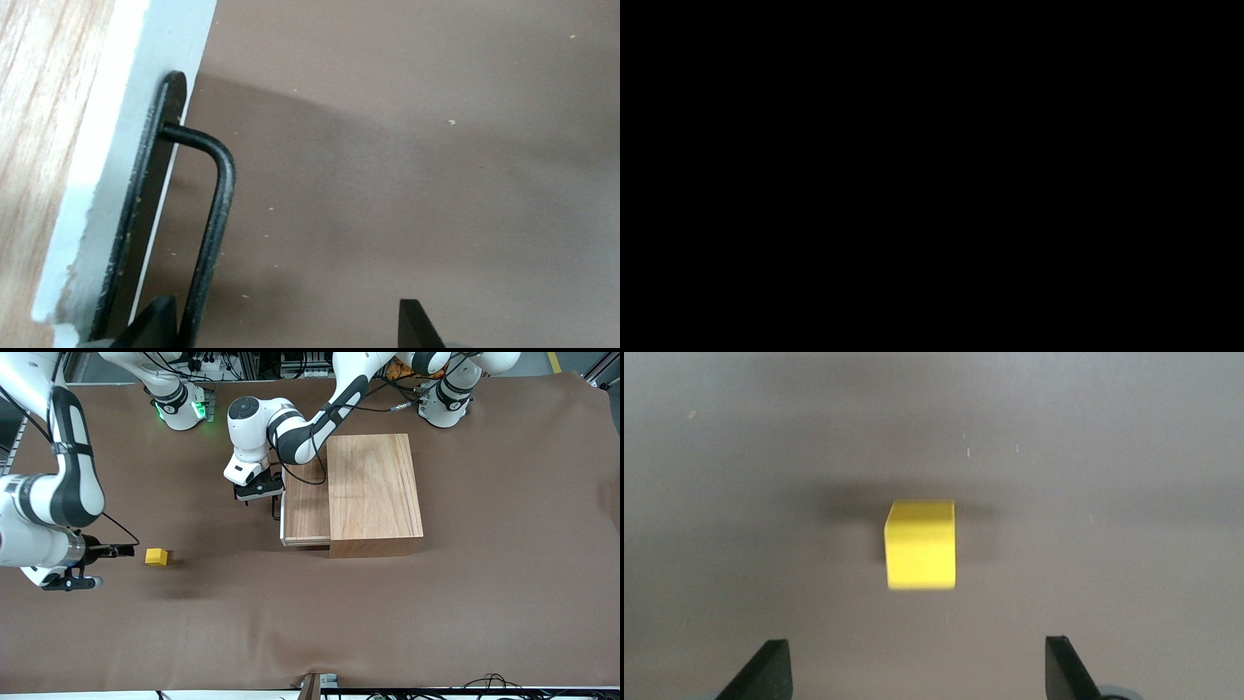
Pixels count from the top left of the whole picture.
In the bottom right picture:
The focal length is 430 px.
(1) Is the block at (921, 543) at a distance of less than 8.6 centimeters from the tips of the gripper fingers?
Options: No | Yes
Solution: No
